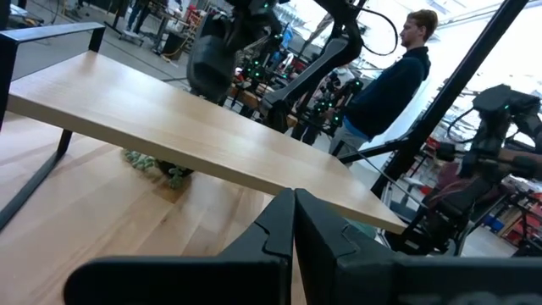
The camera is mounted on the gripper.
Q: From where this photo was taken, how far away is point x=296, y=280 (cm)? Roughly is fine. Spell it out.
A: thirty-eight centimetres
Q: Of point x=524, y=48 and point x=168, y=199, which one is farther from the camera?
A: point x=524, y=48
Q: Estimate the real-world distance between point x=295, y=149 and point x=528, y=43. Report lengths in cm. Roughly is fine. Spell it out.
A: three hundred seventy-two centimetres
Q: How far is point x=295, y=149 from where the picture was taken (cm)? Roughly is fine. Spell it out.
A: thirty-nine centimetres
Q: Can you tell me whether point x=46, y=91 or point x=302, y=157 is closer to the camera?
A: point x=46, y=91
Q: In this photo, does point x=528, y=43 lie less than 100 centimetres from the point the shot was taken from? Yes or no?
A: no
